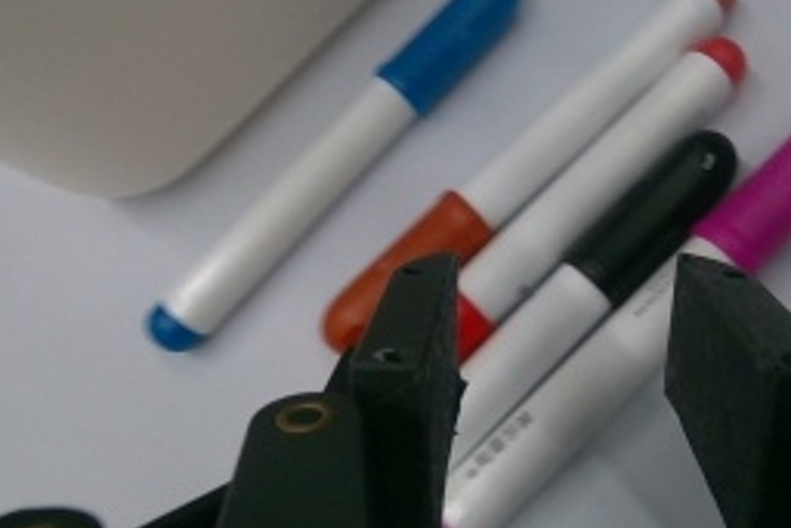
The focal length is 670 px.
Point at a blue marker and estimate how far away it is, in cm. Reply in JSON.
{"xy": [446, 41], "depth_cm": 18.1}
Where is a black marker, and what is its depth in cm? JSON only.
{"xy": [650, 211], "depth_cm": 15.2}
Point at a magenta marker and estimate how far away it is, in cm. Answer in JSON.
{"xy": [789, 180], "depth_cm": 14.8}
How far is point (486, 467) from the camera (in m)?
0.141
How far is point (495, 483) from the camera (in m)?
0.140
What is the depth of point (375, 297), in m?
0.159
